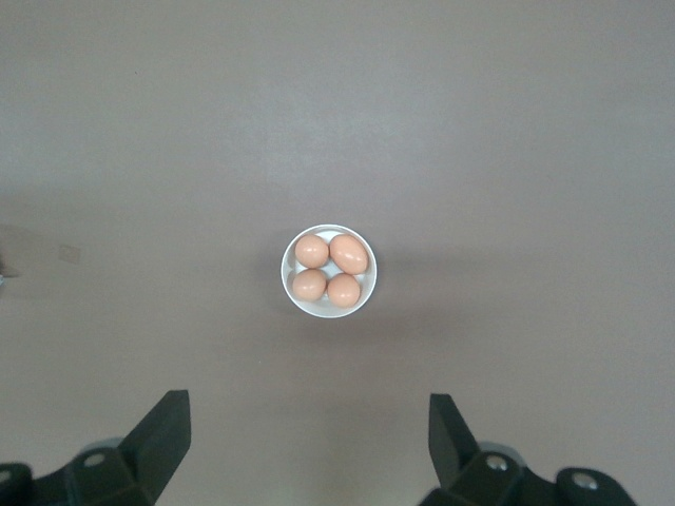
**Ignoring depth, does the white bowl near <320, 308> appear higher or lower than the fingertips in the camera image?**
In the camera image, the white bowl near <320, 308> appears higher than the fingertips.

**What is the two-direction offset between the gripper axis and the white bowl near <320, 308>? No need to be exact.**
Aligning the claw with the white bowl near <320, 308> in the tool frame takes 1 cm left and 5 cm down.

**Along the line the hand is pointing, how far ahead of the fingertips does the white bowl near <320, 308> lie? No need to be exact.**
To be level with the white bowl near <320, 308>, the gripper must still advance 36 cm.

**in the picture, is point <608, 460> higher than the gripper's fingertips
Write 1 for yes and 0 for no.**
0.

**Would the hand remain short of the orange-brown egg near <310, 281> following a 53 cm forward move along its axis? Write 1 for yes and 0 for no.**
0

